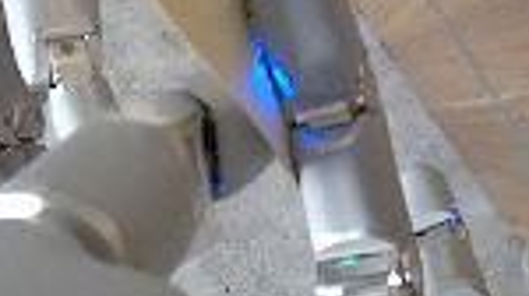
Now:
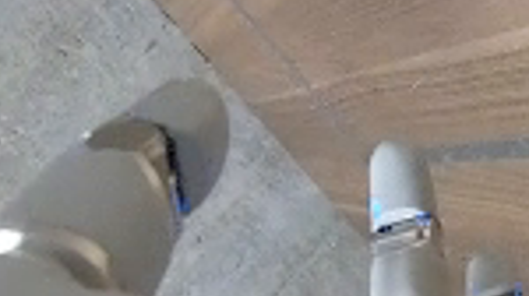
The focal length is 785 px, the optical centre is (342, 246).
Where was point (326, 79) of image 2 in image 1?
[518, 89]
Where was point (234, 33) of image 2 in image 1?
[424, 31]
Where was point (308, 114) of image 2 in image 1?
[491, 127]
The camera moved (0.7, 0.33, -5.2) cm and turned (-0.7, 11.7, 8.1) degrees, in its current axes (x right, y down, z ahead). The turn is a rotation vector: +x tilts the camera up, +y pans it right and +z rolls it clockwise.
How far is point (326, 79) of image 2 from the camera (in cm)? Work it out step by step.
Match in image 1: (518, 89)
Lens distortion: small, but non-square pixels can throw off triangulation
Depth by eye ≈ 72.1 cm
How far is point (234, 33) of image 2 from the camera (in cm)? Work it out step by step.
Match in image 1: (424, 31)
Lens distortion: small, but non-square pixels can throw off triangulation
Depth by eye ≈ 80.8 cm
